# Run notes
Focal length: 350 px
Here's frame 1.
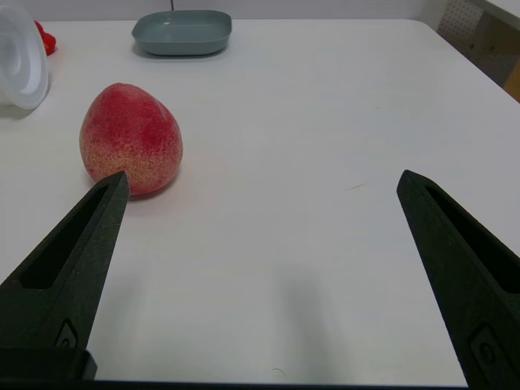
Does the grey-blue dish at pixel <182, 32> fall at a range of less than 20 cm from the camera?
No.
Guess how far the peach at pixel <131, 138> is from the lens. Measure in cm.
21.5
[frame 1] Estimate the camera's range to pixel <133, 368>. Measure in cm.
17.0
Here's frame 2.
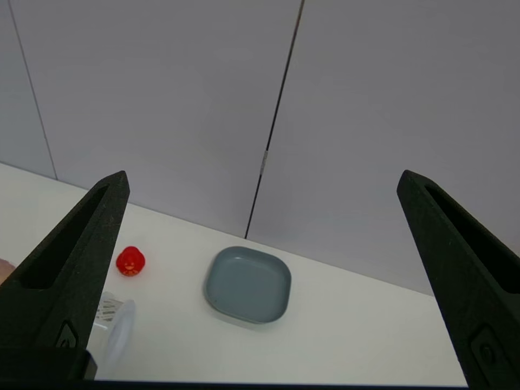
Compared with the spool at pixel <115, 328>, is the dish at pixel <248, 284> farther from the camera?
Yes.
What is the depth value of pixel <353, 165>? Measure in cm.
52.6
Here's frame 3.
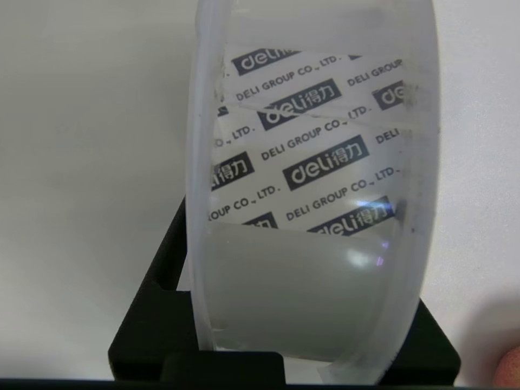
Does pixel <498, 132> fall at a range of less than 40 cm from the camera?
Yes.
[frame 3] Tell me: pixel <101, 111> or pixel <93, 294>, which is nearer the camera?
pixel <101, 111>
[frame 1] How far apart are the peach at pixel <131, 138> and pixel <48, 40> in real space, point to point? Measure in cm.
35.3
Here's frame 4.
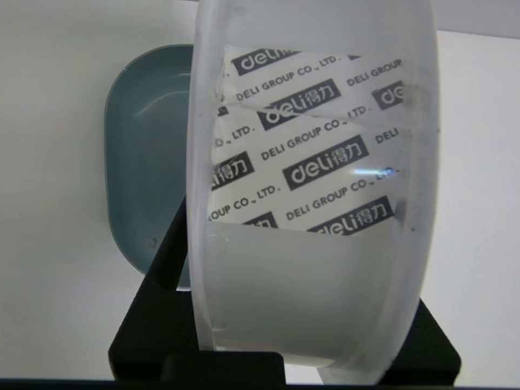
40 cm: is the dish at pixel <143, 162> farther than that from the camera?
No.
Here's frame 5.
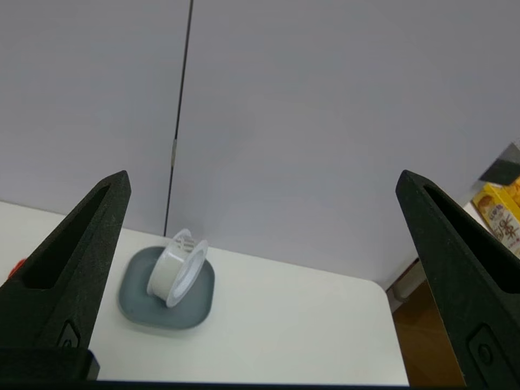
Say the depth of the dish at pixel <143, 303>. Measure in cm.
50.7
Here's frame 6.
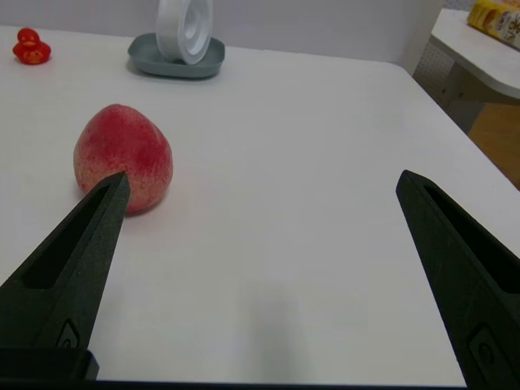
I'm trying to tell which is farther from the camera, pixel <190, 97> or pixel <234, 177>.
pixel <190, 97>
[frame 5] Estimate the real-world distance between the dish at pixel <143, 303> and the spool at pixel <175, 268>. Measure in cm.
10.6
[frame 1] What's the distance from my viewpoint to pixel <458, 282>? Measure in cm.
8.7
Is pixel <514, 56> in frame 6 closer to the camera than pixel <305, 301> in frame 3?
No.
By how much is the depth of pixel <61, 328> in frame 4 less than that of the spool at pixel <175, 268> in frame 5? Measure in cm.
26.5
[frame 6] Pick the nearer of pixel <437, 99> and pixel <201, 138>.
pixel <201, 138>
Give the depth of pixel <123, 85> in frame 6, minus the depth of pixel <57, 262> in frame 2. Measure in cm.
35.7
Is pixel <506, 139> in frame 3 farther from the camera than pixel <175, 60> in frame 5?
No.
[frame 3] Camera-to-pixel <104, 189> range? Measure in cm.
15.3
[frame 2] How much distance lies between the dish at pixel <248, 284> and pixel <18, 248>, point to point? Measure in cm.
39.8
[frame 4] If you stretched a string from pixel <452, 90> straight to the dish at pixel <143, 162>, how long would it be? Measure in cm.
24.7
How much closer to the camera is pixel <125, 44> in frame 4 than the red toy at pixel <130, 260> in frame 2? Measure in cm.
34.5
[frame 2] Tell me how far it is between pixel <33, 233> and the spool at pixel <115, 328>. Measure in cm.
29.9
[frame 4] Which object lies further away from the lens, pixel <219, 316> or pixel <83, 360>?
pixel <83, 360>
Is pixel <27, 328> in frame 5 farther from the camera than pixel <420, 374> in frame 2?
No.
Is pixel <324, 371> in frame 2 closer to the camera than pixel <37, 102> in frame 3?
No.
